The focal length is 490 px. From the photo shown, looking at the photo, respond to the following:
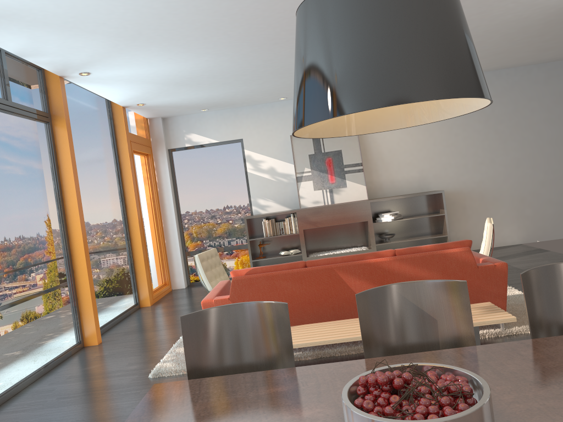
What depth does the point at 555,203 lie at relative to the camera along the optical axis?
8721mm

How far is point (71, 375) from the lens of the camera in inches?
183

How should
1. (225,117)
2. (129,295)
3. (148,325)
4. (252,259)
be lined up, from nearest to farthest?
(148,325)
(129,295)
(252,259)
(225,117)

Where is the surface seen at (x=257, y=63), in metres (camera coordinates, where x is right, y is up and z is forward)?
(-0.30, 1.83, 6.21)

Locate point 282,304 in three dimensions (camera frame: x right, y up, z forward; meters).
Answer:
(0.01, -0.42, 2.12)

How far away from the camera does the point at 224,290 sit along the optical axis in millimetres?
4715

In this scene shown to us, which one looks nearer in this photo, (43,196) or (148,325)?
(43,196)

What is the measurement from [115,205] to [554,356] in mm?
6529

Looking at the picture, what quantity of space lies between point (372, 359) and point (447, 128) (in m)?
7.53

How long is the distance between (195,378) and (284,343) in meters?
0.42

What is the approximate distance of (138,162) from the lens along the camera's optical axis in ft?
27.3

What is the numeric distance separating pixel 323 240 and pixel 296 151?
1696mm

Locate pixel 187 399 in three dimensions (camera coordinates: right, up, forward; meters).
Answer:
(-0.35, -0.73, 1.84)

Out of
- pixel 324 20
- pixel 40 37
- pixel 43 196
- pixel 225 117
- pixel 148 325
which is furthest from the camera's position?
pixel 225 117

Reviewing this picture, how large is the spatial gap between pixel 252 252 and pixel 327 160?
83.0 inches

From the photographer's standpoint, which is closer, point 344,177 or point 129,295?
point 129,295

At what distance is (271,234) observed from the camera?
830 centimetres

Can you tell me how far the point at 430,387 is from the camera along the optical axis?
1.43 metres

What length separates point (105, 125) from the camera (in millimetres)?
7316

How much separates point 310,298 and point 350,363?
2.14 meters

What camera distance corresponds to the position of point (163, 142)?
8.87 meters

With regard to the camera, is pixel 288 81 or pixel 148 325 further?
pixel 288 81

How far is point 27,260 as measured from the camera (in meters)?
4.84
